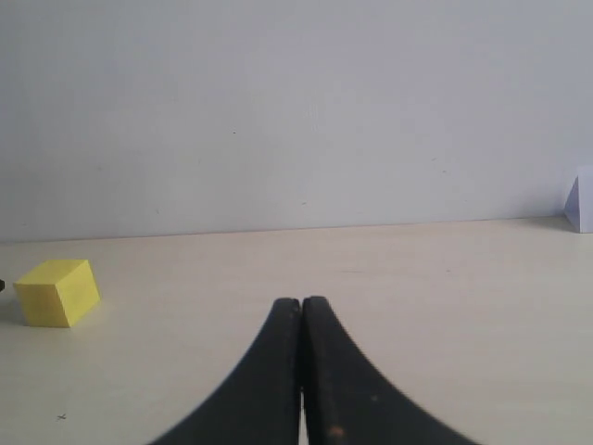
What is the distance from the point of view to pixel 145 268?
0.632 metres

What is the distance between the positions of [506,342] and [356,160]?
32.9 cm

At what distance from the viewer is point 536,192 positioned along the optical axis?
2.145 ft

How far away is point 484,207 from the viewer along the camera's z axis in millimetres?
666

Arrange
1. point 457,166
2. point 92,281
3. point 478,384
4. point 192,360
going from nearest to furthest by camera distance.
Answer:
point 478,384
point 192,360
point 92,281
point 457,166

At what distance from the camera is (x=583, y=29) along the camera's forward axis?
583 mm

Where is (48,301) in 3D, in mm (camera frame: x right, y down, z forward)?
(-268, 106, 502)

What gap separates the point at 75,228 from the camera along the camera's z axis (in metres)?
0.754

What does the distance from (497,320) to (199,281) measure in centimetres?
34.4

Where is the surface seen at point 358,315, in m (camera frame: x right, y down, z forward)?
(0.065, 0.115, 0.473)

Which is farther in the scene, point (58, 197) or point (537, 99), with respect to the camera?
point (58, 197)

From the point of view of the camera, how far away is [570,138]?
0.628 m

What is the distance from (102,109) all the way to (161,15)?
165mm

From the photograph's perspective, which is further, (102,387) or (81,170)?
(81,170)

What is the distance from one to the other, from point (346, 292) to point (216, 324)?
0.148m

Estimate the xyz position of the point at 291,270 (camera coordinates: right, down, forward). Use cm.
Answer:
(-0.5, 8.4, 58.2)

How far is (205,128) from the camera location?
67.3cm

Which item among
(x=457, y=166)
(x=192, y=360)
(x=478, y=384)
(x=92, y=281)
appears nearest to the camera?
(x=478, y=384)

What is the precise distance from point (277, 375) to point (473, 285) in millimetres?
476

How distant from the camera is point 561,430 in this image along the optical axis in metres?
0.324

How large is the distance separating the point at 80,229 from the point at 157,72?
0.293m

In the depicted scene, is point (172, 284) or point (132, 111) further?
point (132, 111)

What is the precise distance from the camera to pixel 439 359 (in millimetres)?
402
